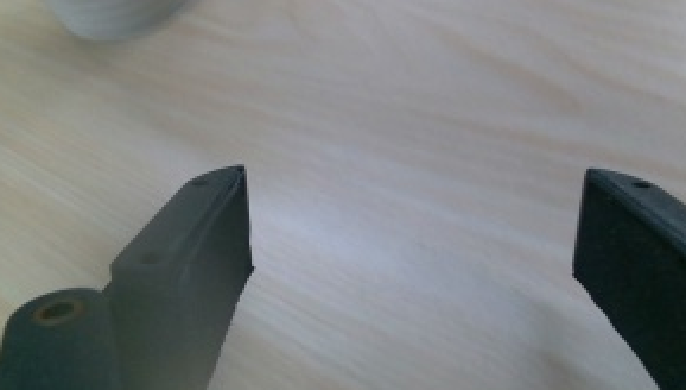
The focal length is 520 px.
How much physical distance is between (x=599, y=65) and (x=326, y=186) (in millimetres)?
97

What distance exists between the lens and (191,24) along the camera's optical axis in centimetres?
21.2

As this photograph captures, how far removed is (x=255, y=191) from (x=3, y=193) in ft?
0.311

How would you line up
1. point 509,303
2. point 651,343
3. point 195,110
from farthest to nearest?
point 195,110 > point 509,303 > point 651,343

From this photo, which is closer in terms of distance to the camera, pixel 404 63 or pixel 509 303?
pixel 509 303

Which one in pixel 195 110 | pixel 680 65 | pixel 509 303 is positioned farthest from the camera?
pixel 195 110

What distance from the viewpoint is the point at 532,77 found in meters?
0.166

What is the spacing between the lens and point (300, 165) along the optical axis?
168mm

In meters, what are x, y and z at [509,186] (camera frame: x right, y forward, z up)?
(0.049, 0.150, 0.003)

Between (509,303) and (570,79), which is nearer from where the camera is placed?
(509,303)

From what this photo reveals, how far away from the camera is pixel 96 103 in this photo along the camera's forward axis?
201mm

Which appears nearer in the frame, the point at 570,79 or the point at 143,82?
the point at 570,79

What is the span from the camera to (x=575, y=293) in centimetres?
13.2

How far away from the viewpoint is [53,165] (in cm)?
19.0

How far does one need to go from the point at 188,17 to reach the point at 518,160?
0.147 meters

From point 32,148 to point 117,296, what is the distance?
156 mm

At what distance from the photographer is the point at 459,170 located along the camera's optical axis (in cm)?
15.6

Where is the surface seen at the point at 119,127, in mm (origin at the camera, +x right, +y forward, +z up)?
(-82, 192, 25)

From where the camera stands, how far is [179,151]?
18.2 cm

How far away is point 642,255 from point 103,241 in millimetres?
153

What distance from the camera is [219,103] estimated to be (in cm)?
18.8

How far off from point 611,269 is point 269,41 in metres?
0.152

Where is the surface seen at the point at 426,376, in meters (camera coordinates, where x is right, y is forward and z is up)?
(0.021, 0.131, -0.045)
